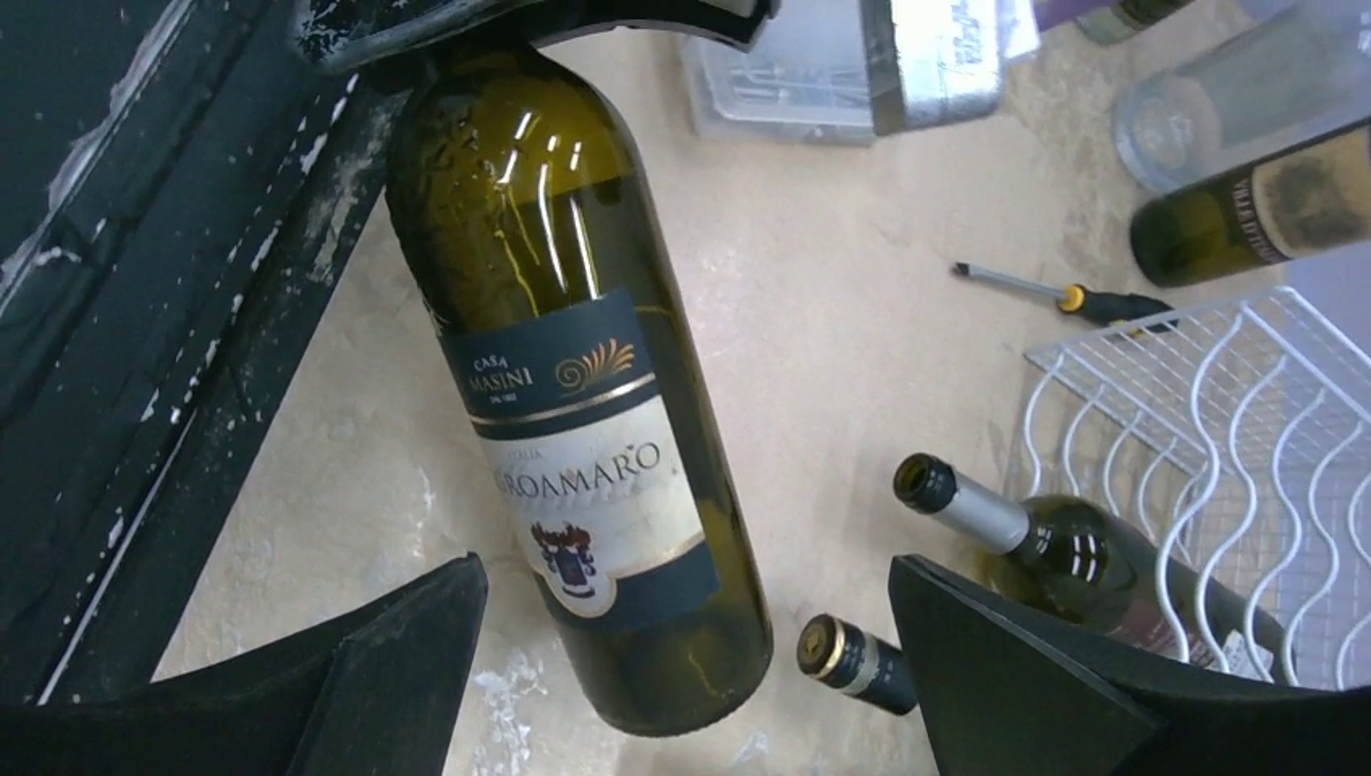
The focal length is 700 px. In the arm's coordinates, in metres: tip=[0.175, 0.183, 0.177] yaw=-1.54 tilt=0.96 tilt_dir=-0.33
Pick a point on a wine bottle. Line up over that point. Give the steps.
Wine bottle: at (849, 662)
Where the gripper would land: (588, 550)
Error right in the image ≈ 0.135 m
Error up in the image ≈ -0.056 m
Image right, in the arm's axes = (cos(yaw), sin(yaw)) = (cos(-1.54), sin(-1.54)) = (0.031, -1.000)
Image up, in the arm's axes = (-sin(yaw), cos(yaw)) = (1.000, 0.031)
Move = error right · image right + error up · image up = 0.135 · (0.031, -1.000) + (-0.056) · (1.000, 0.031) = (-0.052, -0.137) m
Target = tip + move = (0.175, 0.183) + (-0.052, -0.137) = (0.123, 0.046) m
Distance to move = √((-0.052)² + (-0.137)²) = 0.147 m
Lined up already (within 0.02 m)? 0.147 ≥ 0.02, so no
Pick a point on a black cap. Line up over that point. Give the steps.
Black cap: at (925, 477)
Where the gripper would land: (588, 550)
Error right in the image ≈ 0.186 m
Error up in the image ≈ 0.022 m
Image right, in the arm's axes = (cos(yaw), sin(yaw)) = (cos(-1.54), sin(-1.54)) = (0.031, -1.000)
Image up, in the arm's axes = (-sin(yaw), cos(yaw)) = (1.000, 0.031)
Move = error right · image right + error up · image up = 0.186 · (0.031, -1.000) + 0.022 · (1.000, 0.031) = (0.028, -0.185) m
Target = tip + move = (0.175, 0.183) + (0.028, -0.185) = (0.203, -0.002) m
Distance to move = √(0.028² + (-0.185)²) = 0.187 m
Lined up already (within 0.02 m)? 0.187 ≥ 0.02, so no
